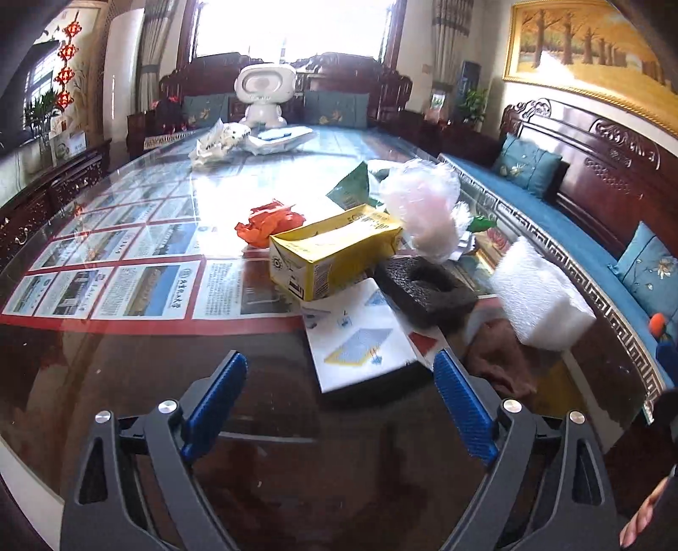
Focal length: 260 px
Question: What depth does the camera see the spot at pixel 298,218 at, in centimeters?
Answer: 22.6 cm

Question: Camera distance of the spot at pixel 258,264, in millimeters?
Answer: 223 mm

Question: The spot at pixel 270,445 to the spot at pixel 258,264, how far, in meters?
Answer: 0.154 m

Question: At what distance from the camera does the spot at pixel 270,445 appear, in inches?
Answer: 4.4 in

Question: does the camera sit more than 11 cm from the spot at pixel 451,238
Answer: yes

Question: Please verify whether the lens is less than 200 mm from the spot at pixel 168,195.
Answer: no

